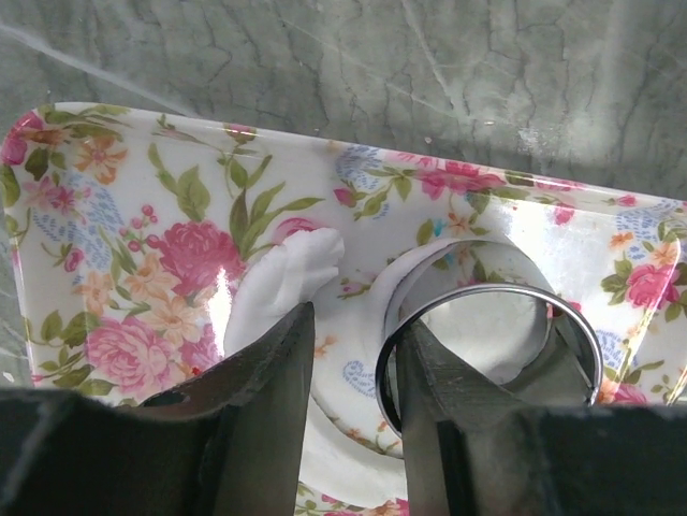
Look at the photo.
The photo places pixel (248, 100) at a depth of 13.3cm.
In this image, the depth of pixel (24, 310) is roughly 14.3cm.
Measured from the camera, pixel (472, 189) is 13.6cm away.
